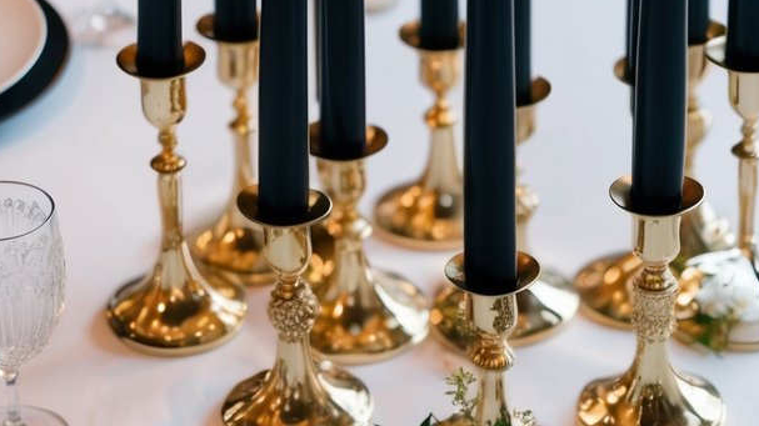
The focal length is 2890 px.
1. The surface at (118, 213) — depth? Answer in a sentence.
Along the camera's viewing axis, the surface at (118, 213) is 1.63 m out.
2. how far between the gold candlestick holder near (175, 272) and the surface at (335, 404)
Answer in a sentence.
The straight-line distance between the gold candlestick holder near (175, 272) and the surface at (335, 404) is 0.13 m.
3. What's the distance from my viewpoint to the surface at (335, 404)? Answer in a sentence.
The distance from the camera to the surface at (335, 404) comes out to 1.44 m.
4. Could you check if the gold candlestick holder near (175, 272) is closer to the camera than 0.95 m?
no
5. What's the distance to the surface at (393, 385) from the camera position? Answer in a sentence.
The range from the camera to the surface at (393, 385) is 1.48 m.
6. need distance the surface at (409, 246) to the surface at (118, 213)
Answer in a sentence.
The surface at (409, 246) and the surface at (118, 213) sit about 0.17 m from each other.
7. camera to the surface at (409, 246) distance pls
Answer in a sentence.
Seen from the camera, the surface at (409, 246) lies at a depth of 1.59 m.
